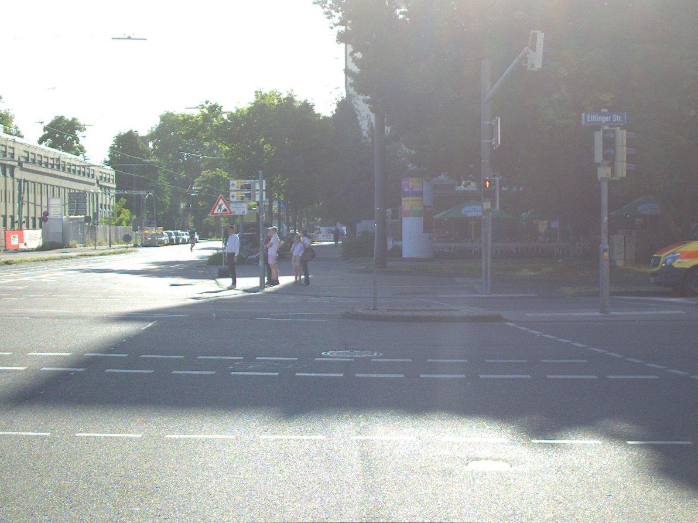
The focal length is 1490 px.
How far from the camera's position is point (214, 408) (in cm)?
1331

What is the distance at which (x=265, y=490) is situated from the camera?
915 cm

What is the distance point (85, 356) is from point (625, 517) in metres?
10.6

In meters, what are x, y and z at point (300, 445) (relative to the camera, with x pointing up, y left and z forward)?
(-1.35, 0.36, 11.05)

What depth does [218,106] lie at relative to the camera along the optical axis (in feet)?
259

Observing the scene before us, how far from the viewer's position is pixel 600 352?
1932cm

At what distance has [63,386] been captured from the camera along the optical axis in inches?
586

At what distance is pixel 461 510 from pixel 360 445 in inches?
103

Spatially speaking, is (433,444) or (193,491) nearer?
(193,491)

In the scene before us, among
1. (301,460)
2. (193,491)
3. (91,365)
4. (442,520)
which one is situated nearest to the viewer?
(442,520)

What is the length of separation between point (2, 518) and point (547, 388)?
8.27 meters

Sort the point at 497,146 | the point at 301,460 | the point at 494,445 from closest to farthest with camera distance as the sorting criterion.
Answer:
the point at 301,460 < the point at 494,445 < the point at 497,146

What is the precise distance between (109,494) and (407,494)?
1.79 metres

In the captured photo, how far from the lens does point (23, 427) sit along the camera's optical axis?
1180cm

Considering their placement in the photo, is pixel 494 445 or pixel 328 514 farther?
pixel 494 445

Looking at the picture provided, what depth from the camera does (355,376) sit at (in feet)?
53.7

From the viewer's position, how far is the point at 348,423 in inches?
487

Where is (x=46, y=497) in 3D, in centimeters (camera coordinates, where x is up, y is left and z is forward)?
(-138, 178, 881)

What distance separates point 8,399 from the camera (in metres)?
13.8

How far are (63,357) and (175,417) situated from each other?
5523 mm

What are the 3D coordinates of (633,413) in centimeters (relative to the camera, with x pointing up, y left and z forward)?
(-136, -255, 1338)

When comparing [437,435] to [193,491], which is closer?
[193,491]

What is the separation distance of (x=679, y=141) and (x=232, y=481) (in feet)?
119
